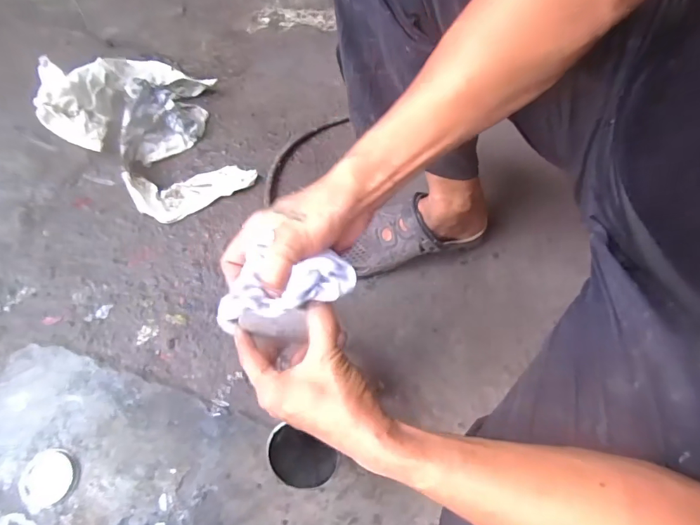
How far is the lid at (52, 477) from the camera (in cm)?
52.6
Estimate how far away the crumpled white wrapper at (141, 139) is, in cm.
74.4
